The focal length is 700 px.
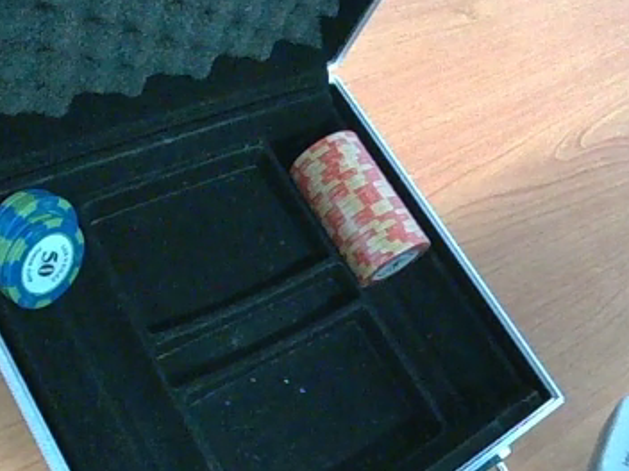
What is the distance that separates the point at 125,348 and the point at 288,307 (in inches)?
3.02

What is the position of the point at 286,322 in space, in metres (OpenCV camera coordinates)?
(-0.013, 0.041, 0.327)

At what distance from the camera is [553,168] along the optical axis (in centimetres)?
43.9

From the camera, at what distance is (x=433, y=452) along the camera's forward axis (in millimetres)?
292

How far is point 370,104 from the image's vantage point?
16.58 inches

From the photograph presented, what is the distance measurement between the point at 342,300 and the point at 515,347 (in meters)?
0.09

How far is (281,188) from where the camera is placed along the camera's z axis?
352 millimetres

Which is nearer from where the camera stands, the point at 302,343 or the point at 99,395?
the point at 99,395

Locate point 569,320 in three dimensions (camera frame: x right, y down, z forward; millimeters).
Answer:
(143, 48, 382)

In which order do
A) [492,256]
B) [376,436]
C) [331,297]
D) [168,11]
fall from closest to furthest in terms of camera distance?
[168,11] → [376,436] → [331,297] → [492,256]

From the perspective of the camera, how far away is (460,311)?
1.113 feet

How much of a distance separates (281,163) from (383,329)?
100 mm

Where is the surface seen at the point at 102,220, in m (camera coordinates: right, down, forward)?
(-0.096, -0.006, 0.326)

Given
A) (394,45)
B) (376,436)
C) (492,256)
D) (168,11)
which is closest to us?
(168,11)

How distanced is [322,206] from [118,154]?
9.6 centimetres

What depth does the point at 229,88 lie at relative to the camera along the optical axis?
1.117 feet

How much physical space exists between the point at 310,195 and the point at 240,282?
5.5 centimetres

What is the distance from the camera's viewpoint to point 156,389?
0.29 metres

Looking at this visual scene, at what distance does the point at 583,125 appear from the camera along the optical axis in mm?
467

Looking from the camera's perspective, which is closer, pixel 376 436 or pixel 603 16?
pixel 376 436

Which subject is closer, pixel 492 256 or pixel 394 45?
pixel 492 256

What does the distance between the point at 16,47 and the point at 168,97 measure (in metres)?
0.08

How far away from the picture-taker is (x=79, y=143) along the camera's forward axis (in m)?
0.31
